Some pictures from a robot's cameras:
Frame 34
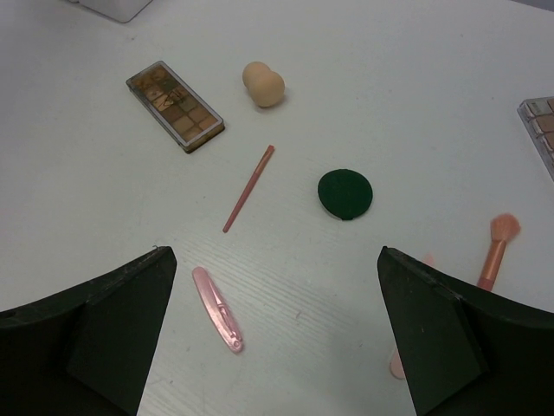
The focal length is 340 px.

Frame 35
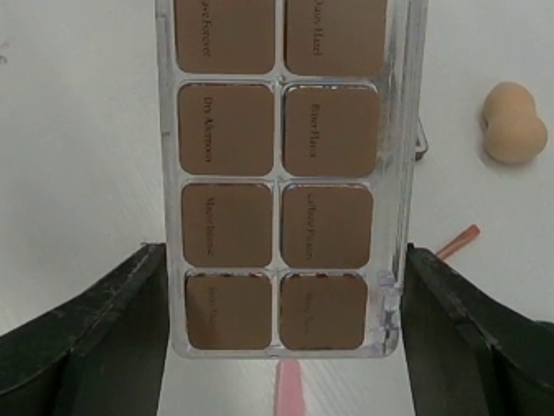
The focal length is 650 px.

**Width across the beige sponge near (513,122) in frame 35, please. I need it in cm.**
approx. 3.9 centimetres

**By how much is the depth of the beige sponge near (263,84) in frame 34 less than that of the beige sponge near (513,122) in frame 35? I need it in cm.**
5.7 centimetres

